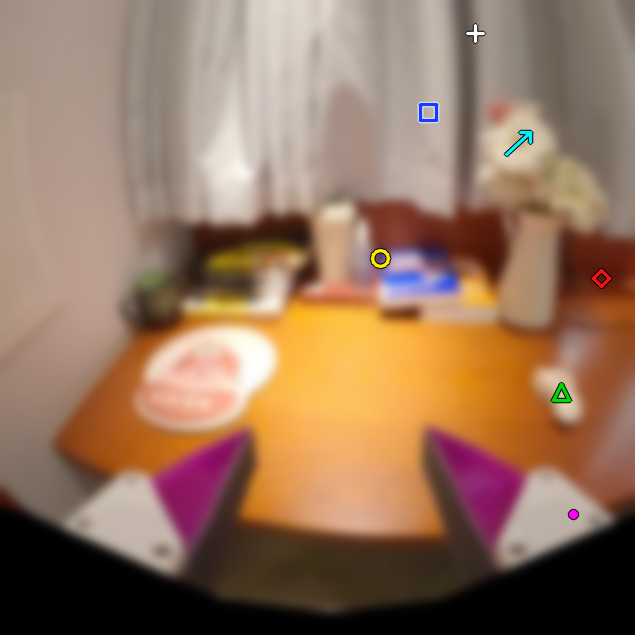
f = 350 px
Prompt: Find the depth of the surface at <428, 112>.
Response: Roughly 47 cm from the viewpoint.

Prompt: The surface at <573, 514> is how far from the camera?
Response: Estimated at 6 cm.

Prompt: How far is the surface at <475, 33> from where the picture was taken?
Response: About 41 cm.

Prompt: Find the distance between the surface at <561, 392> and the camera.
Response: It's 37 cm away.

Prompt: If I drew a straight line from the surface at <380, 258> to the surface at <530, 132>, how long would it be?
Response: Roughly 44 cm in a straight line.

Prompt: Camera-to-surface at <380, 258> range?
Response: Maybe 75 cm.

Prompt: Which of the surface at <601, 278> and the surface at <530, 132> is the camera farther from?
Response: My answer is the surface at <601, 278>.

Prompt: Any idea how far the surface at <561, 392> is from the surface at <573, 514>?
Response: Somewhere around 40 cm.

